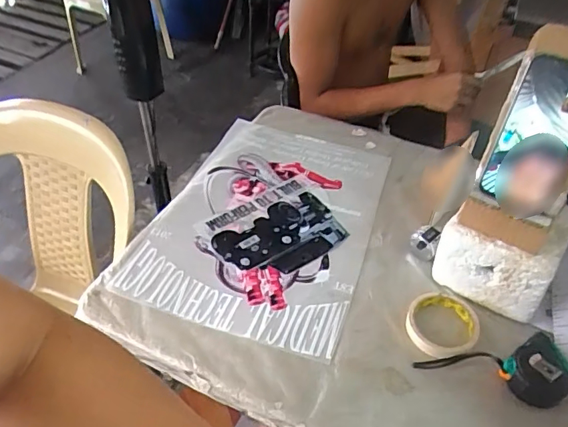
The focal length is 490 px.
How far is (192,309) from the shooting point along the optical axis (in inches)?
26.54

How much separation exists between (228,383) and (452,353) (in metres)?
0.285

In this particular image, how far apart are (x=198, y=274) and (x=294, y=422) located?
25.7 cm

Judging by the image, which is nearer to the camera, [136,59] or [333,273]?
[333,273]

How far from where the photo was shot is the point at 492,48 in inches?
72.41

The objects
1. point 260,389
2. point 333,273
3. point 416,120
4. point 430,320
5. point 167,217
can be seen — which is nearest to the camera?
point 260,389

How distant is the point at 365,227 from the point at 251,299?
232 mm

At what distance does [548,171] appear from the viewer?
1.829 ft

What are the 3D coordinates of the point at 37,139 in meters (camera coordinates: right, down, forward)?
(-0.465, -0.139, 0.934)

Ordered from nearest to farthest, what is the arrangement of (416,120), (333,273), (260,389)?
(260,389)
(333,273)
(416,120)

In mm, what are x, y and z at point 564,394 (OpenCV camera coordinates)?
(331, 214, 577)

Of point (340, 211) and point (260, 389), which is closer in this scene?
point (260, 389)

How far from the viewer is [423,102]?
41.20 inches

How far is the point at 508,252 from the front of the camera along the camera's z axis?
2.022ft

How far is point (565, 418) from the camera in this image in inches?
22.61

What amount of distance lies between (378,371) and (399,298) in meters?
0.123

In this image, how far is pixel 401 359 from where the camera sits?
0.627 meters

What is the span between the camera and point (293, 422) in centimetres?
56.7

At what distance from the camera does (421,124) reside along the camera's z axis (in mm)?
1112

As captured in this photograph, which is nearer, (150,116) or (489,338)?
(489,338)

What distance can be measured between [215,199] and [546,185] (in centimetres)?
50.8

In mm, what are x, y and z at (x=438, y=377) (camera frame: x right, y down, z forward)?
(194, 205, 612)

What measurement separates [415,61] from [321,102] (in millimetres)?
1287
